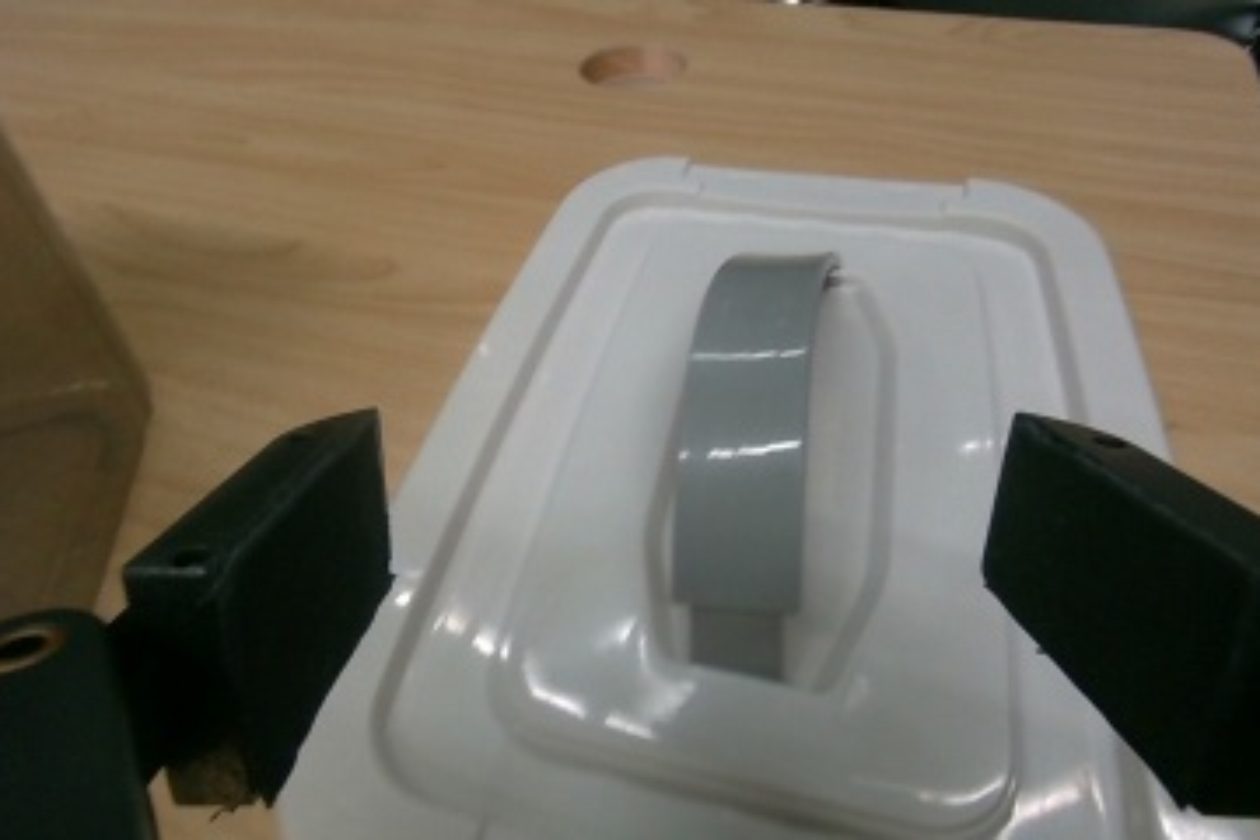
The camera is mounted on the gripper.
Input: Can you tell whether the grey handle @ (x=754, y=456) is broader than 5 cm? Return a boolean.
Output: False
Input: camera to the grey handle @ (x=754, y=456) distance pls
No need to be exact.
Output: Roughly 0.14 m.
